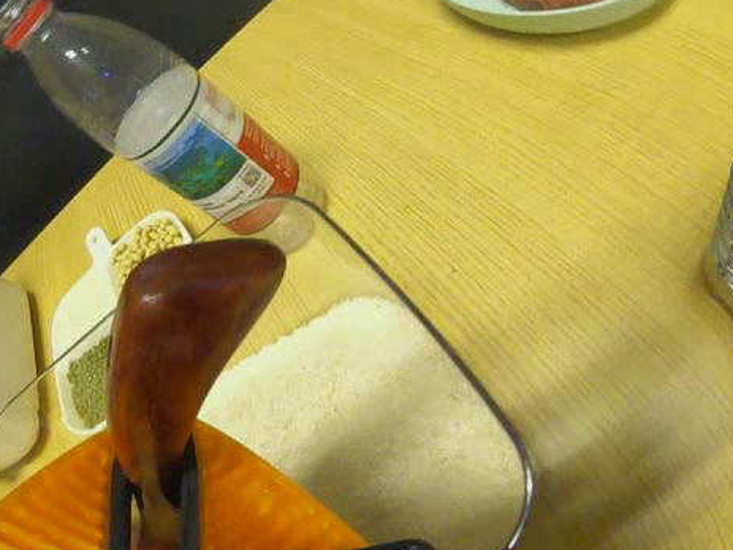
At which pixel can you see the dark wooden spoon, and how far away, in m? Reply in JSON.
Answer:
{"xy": [181, 332], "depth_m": 0.082}

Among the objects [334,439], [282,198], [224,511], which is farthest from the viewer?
[282,198]

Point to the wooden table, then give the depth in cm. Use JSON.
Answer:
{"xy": [558, 157], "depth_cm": 25.1}

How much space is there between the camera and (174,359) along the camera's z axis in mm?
85

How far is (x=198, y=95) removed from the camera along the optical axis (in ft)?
0.701

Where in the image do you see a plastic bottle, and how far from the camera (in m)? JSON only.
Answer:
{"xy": [162, 118], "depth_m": 0.205}

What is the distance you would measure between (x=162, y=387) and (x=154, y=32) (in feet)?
1.865

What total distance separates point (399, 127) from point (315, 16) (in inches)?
7.85

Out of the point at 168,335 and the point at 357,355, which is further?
the point at 357,355

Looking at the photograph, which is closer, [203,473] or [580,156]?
[203,473]

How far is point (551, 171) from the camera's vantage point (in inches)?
9.89

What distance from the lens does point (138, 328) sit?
0.262 ft

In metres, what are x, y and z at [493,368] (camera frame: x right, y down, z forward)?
(0.061, 0.048, 0.227)

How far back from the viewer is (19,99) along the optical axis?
466 millimetres

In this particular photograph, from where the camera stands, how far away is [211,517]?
0.317ft

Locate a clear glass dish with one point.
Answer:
(513, 458)

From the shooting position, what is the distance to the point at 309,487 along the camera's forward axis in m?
0.219

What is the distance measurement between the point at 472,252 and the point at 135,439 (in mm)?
198

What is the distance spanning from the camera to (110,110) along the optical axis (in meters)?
0.192

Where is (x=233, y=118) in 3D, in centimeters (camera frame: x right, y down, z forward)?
(-6.2, -8.7, 23.2)

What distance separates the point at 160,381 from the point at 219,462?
0.046 m
